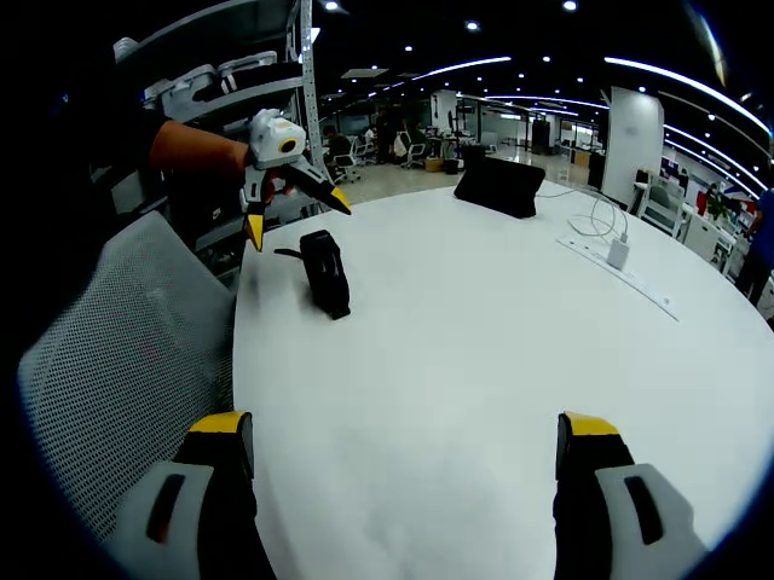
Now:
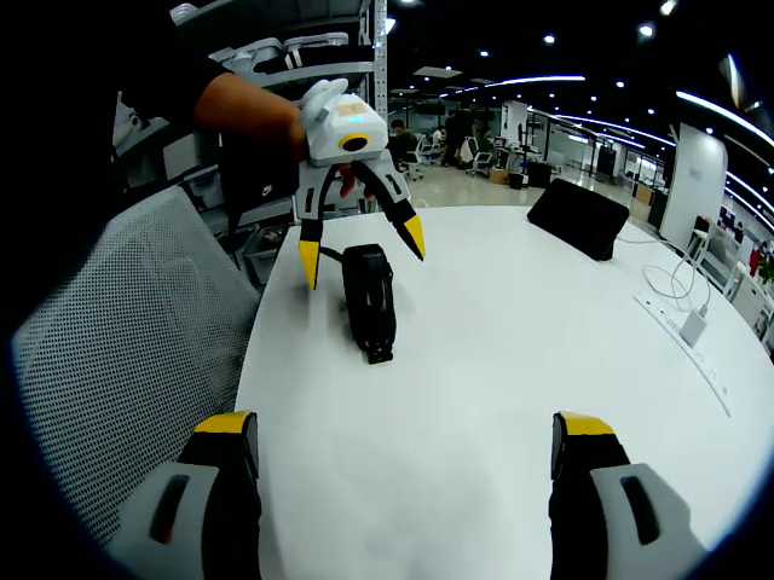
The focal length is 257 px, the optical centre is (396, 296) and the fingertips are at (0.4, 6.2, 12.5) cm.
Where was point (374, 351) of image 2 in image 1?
[335, 311]
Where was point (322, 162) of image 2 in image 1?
[263, 165]
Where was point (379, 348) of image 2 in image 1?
[338, 307]
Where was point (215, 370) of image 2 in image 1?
[208, 371]
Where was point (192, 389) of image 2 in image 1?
[189, 389]
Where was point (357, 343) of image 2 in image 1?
[321, 308]
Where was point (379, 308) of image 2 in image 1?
[332, 274]
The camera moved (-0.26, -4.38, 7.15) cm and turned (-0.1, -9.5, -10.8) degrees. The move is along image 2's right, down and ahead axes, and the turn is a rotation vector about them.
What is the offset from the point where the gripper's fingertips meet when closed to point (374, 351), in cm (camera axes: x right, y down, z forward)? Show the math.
In image 1: (335, 311)
Lens distortion: small
Without the rotation = (335, 311) rotated by (0.1, 9.5, 10.8) degrees = (377, 303)
Shift in y = 303 - 351 = -48 px
Pixels from centre = 303 - 296 = 7 px
Depth = (focal length * move down - pixels from centre * move ahead) / shift = (257 * (-4.38) - 7 * 7.15) / (-48) = (-1125.66 - 50.05) / (-48) = -1175.71 / (-48) = 24.5 cm
Right of the camera = (x - centre x) * depth / focal length = (374 - 396) * 24.5 / 257 = -2.1 cm
Down from the camera = (y - centre y) * depth / focal length = (351 - 296) * 24.5 / 257 = 5.2 cm
Offset = (right, down, depth) - fingertips = (-2.1, 5.2, 24.5) - (0.4, 6.2, 12.5) = (-2.5, -1.0, 12.0) cm
If I closed now, would that point be between the fingertips? no
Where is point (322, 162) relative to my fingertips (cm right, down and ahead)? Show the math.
In image 1: (263, 165)
Lens distortion: too large to triangulate
Depth by eye ~ 21.6 cm
Right of the camera ~ -7.2 cm
Down from the camera ~ -12.9 cm
Offset = (right, down, depth) - fingertips = (-7.2, -12.9, 21.6) - (0.4, 6.2, 12.5) = (-7.6, -19.1, 9.1) cm
If I closed now, would that point be between the fingertips? no
